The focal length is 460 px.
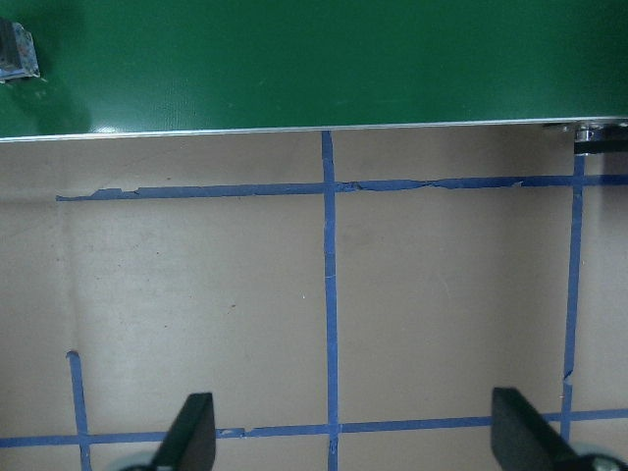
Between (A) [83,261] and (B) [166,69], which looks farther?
(A) [83,261]

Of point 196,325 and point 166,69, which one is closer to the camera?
point 166,69

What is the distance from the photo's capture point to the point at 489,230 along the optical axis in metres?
0.43

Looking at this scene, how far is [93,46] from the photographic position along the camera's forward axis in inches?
13.13

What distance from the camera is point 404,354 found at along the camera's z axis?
0.45 m

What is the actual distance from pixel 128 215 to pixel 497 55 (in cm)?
34.0

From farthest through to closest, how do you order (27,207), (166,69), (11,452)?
(11,452)
(27,207)
(166,69)

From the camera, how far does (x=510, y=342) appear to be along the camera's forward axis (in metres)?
0.45

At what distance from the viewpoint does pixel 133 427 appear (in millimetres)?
450

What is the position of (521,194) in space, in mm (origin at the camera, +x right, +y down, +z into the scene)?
(195, -40, 431)

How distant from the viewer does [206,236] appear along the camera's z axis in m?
0.42

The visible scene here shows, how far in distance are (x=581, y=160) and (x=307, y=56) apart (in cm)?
27.8

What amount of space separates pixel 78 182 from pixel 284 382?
0.27 m

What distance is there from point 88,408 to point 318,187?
0.31 m

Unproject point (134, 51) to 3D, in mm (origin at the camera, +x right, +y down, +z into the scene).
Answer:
(-133, -137, 335)

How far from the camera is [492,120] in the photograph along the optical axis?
13.65 inches

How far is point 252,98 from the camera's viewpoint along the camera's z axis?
33.9cm

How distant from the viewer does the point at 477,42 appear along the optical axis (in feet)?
1.12

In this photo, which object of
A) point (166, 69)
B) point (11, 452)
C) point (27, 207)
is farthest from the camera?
point (11, 452)

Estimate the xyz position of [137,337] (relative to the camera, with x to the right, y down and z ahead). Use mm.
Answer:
(-170, 96, 437)

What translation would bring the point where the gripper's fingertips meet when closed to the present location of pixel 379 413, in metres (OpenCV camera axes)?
(0.052, 0.120, 0.297)

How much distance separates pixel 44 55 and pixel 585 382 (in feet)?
1.86

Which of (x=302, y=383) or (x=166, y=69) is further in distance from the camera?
(x=302, y=383)

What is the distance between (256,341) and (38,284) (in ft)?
0.69

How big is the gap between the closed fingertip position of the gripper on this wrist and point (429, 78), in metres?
0.27

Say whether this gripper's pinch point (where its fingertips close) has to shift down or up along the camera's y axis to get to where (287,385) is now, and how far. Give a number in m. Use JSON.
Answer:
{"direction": "down", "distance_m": 0.089}

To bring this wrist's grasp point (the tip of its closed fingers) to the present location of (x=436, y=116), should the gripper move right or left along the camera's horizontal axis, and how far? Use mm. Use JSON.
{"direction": "right", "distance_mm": 79}
